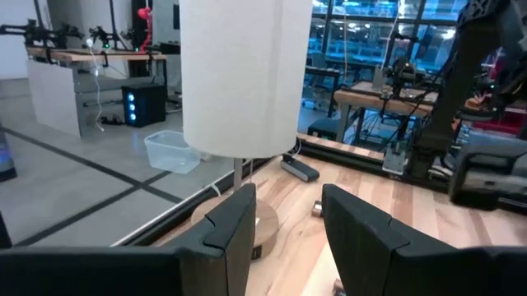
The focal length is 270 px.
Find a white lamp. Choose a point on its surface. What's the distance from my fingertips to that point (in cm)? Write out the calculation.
Where the fingertips would meet: pixel (290, 197), depth ≈ 11.0 cm
White lamp: pixel (239, 78), depth ≈ 27.8 cm
Forward = object depth - fingertip depth = 27.8 - 11.0 = 16.8 cm
Right of the fingertips ≈ -3.8 cm
Down from the fingertips ≈ -9.4 cm
Distance = √(forward² + right² + down²) = √(16.8² + (-3.8)² + (-9.4)²) = 19.6 cm
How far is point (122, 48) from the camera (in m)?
3.394
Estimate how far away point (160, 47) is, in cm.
343.8
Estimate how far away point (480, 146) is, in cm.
18.4
